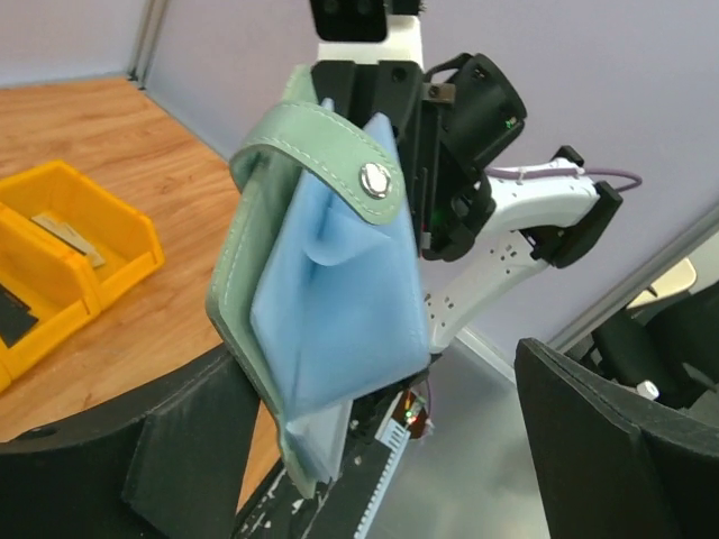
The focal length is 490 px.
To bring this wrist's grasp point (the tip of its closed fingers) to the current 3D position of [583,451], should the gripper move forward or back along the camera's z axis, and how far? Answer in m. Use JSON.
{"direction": "back", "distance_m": 0.060}

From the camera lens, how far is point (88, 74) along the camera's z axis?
3.126 ft

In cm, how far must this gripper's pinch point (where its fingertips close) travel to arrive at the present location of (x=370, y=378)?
1.5

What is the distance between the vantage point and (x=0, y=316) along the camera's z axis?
0.56 m

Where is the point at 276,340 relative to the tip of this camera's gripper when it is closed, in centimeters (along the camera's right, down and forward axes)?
(-3.1, -0.1, -1.6)

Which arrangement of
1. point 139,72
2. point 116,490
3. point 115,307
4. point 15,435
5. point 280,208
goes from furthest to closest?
point 139,72 → point 115,307 → point 15,435 → point 280,208 → point 116,490

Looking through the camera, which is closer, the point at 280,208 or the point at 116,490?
the point at 116,490

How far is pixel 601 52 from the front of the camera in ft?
2.31

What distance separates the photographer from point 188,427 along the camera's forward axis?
0.313ft

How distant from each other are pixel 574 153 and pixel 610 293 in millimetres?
415

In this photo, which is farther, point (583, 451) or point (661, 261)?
point (661, 261)

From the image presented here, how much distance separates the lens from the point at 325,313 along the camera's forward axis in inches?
5.63

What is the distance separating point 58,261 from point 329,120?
0.53 meters

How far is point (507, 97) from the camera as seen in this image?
31.9 cm

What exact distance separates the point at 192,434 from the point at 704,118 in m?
0.84

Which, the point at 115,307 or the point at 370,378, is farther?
the point at 115,307

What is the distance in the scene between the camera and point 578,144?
0.77 m

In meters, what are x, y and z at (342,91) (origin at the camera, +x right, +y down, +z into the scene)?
(-0.008, -0.088, 0.241)

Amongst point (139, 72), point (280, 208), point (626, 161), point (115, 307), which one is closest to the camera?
point (280, 208)

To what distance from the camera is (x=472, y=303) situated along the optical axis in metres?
0.62

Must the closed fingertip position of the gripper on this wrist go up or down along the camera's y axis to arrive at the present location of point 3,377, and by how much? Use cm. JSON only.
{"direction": "down", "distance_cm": 8.5}

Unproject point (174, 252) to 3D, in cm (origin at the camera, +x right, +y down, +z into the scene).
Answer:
(-27.7, -2.6, 75.0)

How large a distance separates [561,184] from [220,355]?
0.44m

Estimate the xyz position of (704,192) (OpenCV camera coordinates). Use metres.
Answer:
(0.543, -0.121, 0.723)

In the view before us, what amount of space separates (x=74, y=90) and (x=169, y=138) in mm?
171

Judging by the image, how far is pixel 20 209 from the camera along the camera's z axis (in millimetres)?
629

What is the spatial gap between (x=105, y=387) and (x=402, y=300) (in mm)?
532
